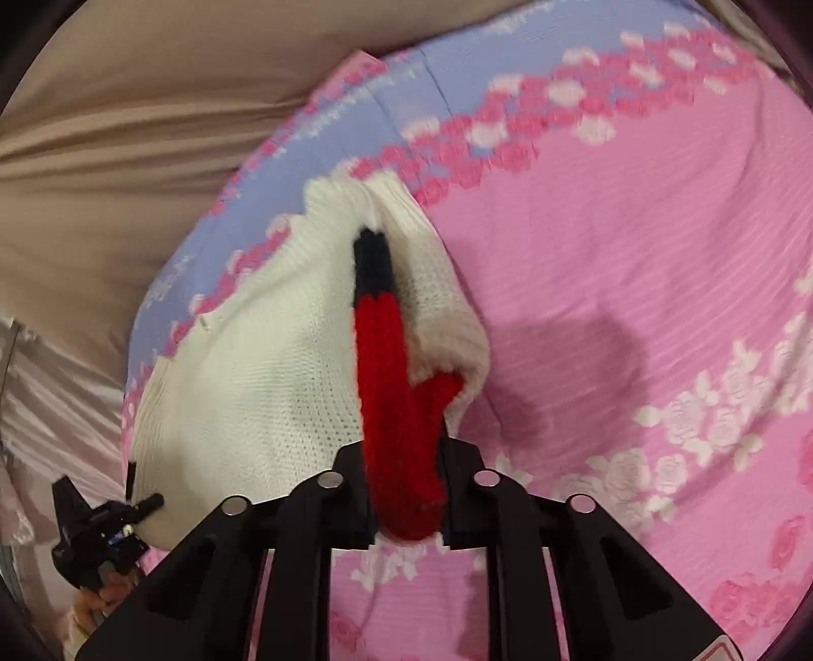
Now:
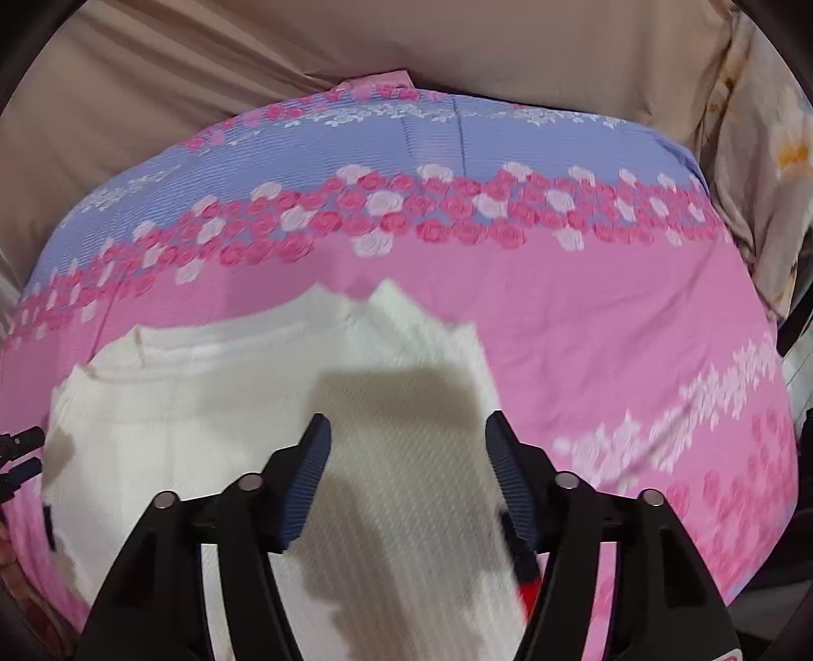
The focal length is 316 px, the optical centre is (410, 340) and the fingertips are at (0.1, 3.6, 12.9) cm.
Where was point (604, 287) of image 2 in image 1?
[655, 170]
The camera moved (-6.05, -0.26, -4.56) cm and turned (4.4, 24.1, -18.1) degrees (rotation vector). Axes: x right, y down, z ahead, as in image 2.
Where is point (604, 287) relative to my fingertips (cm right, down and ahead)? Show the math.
In image 1: (655, 170)
Lens distortion: too large to triangulate
Depth by eye ≈ 23.3 cm
Right of the camera ≈ 16.8 cm
Down from the camera ≈ -4.6 cm
From the fingertips = (right, down, depth) - fingertips = (16.8, -4.6, 23.3) - (0.1, 3.6, 12.9) = (16.7, -8.2, 10.4) cm
Would closing now pinch that exact spot? no
